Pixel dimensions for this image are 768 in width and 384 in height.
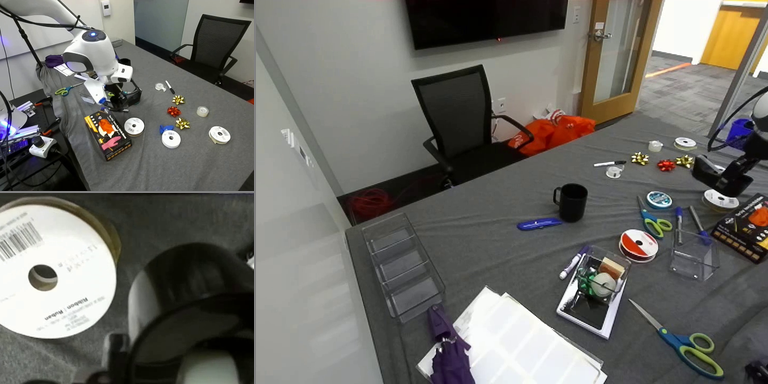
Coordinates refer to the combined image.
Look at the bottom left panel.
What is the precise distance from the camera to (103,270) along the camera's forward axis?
26.2 centimetres

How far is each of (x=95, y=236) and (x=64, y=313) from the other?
62 millimetres

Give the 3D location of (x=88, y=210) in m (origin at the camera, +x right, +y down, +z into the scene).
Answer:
(-0.026, -0.052, 0.263)

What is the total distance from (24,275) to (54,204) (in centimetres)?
5.3

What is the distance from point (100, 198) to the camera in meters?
0.260

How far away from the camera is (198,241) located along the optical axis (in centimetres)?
27.8

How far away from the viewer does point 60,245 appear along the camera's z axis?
0.828 ft

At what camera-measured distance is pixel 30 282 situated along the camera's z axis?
0.265 metres

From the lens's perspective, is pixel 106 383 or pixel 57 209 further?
pixel 57 209

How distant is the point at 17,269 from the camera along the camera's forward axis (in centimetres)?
26.0

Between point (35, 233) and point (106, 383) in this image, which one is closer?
point (106, 383)

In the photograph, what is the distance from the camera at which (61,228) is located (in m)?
0.247

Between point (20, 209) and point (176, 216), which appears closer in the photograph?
point (20, 209)

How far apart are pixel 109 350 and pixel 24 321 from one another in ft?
0.486

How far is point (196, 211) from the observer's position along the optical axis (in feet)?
0.878

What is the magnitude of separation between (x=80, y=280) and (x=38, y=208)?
0.054 m

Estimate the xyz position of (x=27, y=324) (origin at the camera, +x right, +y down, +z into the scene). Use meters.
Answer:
(-0.073, 0.027, 0.280)
